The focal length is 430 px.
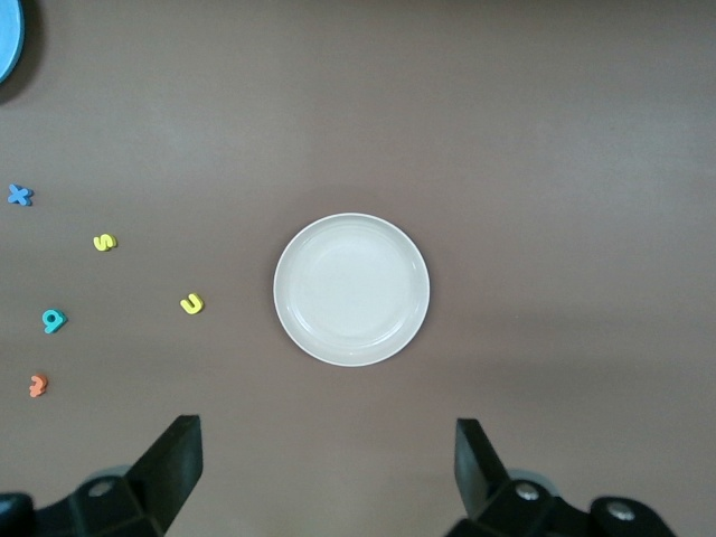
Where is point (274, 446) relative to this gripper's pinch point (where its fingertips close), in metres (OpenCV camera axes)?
(-0.111, 0.191, 0.448)

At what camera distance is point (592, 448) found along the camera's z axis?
0.600m

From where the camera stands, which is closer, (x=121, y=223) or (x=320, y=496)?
(x=121, y=223)

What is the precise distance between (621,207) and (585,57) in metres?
0.192

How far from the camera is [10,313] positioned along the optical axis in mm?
590

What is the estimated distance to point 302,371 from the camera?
0.594 m

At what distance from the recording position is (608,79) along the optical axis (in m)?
0.530

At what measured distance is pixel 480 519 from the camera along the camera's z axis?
0.094m

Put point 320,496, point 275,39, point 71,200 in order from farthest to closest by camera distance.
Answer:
point 320,496, point 71,200, point 275,39

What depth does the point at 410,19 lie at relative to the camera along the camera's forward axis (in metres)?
0.525

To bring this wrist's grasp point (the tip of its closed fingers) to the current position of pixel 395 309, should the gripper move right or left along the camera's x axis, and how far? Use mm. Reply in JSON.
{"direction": "right", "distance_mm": 56}

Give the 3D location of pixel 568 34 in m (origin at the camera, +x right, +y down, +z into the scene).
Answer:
(0.254, -0.289, 0.524)

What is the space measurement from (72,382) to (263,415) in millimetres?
274

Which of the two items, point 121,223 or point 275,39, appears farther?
point 121,223

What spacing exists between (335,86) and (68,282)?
0.442 metres

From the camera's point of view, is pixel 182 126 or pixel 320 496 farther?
pixel 320 496

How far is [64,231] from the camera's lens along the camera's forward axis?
572 mm

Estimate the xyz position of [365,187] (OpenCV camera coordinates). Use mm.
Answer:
(6, -106, 556)

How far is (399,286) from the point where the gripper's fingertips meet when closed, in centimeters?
41.0

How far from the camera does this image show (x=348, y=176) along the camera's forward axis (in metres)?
0.554

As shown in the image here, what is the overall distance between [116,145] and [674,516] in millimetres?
916

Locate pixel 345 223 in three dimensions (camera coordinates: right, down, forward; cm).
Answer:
(-2.0, -6.0, 55.0)

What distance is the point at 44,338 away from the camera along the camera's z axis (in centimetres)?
59.5

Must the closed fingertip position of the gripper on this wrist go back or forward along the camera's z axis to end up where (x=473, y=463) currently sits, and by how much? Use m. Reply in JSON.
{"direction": "back", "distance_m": 0.042}

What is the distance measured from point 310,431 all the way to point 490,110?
490 millimetres

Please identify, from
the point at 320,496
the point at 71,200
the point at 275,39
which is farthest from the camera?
the point at 320,496

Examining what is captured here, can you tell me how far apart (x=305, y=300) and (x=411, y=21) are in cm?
37.2
